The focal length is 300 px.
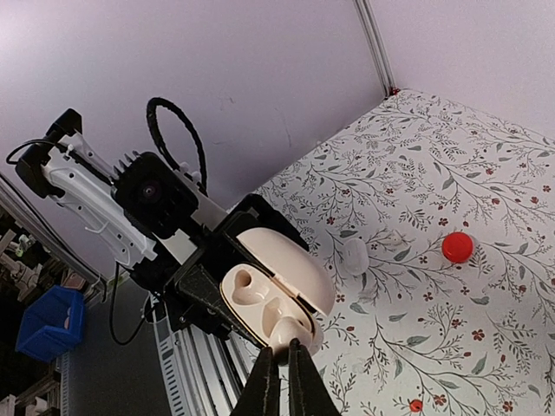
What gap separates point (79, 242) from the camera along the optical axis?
0.651 meters

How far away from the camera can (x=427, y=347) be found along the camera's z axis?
0.317 metres

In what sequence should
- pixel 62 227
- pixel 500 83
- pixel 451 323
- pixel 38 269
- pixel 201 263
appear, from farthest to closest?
pixel 38 269 > pixel 62 227 > pixel 500 83 > pixel 451 323 > pixel 201 263

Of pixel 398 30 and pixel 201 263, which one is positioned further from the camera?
pixel 398 30

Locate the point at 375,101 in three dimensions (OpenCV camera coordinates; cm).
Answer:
(30.0, -32.1, 83.9)

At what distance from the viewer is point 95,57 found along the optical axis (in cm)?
49.0

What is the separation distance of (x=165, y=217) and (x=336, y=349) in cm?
31.8

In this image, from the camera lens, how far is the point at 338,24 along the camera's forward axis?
67.2 cm

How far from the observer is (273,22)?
0.610m

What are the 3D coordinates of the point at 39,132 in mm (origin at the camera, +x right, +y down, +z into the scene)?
(-536, -166, 499)

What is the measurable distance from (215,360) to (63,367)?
0.523 metres

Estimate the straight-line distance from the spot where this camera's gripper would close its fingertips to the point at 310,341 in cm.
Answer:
1.4

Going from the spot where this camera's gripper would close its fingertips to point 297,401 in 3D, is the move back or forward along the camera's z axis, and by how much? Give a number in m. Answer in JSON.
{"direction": "back", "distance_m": 0.030}

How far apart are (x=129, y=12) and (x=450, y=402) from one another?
0.851m

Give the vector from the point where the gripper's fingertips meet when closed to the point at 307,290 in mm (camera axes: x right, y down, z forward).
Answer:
(9, -22, 8)

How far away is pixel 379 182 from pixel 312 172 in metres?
0.168

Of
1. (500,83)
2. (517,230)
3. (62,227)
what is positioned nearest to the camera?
(517,230)

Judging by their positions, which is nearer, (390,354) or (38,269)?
(390,354)

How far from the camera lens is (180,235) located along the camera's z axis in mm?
201

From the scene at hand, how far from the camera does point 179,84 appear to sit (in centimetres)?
60.0

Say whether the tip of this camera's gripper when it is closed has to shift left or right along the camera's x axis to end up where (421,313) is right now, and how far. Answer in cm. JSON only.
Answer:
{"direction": "right", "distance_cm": 19.5}

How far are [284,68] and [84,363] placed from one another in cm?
89.0

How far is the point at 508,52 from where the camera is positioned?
0.398 meters

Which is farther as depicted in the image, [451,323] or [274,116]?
[274,116]

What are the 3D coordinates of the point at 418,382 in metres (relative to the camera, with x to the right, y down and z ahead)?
(0.173, 0.218, 0.292)

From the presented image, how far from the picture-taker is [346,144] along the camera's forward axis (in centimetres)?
69.5

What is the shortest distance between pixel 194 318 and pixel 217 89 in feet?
1.885
